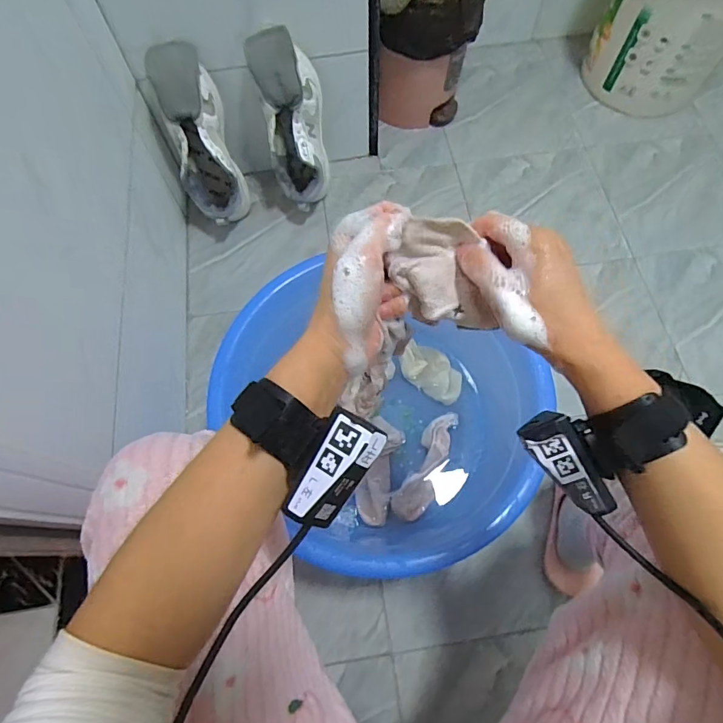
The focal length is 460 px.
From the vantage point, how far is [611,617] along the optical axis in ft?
1.162

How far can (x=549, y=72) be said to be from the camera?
1176 millimetres

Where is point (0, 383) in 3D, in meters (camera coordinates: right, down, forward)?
(-0.306, 0.019, 0.388)

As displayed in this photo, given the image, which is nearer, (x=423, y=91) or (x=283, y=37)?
(x=283, y=37)

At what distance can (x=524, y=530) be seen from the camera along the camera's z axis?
2.359 feet

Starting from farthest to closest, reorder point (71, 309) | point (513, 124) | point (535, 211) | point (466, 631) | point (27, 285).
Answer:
point (513, 124) > point (535, 211) > point (466, 631) > point (71, 309) > point (27, 285)

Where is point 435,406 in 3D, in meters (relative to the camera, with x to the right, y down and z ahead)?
(0.130, 0.079, 0.801)

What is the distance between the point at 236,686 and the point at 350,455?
0.176 metres

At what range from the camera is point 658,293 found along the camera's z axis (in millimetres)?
909

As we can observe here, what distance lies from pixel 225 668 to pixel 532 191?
103.7 centimetres

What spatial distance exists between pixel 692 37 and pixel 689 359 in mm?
660

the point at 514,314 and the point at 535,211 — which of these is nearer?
the point at 514,314

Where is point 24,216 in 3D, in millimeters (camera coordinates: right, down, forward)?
(-321, -138, 436)

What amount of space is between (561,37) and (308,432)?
55.49 inches

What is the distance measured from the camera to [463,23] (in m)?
0.876

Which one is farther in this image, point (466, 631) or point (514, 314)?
point (466, 631)

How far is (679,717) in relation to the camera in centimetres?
29.5

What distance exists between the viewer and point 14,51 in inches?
18.02

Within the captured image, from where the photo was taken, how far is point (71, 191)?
52.7 centimetres

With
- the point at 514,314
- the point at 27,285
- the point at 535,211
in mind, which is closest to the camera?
the point at 514,314

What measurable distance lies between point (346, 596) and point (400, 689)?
0.143 m

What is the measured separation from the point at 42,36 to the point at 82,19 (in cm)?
16.7

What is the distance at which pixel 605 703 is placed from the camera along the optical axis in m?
0.332
